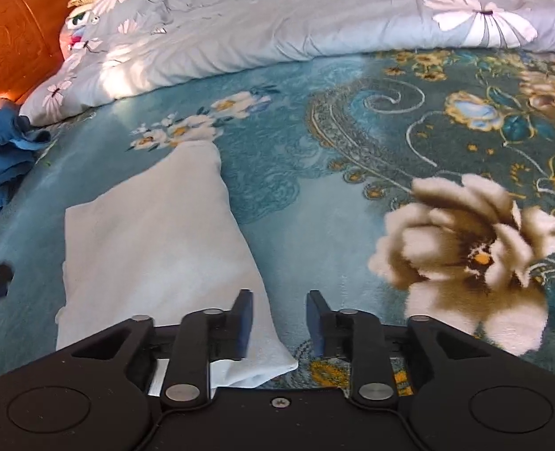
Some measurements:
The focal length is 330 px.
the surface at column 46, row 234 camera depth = 37.5 cm
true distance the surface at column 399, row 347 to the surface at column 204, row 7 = 110.8 cm
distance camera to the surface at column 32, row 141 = 51.6 cm
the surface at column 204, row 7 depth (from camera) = 87.5 cm
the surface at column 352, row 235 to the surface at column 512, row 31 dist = 44.6 cm
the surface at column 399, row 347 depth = 8.6 cm
